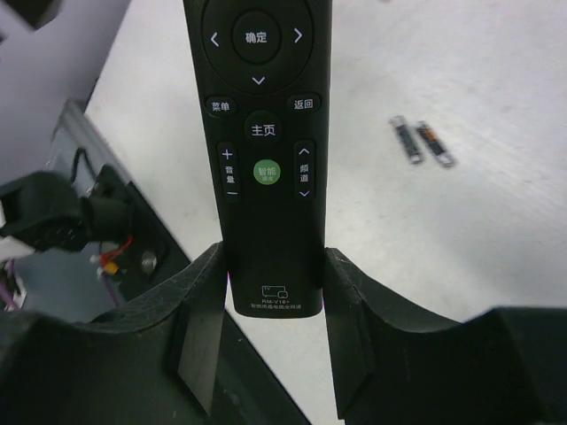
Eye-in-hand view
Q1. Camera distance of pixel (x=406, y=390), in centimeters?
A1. Somewhere near 5.9 cm.

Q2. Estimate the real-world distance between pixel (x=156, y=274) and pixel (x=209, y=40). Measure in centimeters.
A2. They're about 41.9 cm apart.

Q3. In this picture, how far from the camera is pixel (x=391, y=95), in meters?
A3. About 0.301 m.

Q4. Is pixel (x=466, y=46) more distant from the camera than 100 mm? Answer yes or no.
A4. Yes.

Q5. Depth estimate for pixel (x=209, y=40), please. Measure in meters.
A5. 0.094 m from the camera.

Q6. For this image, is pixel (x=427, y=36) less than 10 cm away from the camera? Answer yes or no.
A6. No.

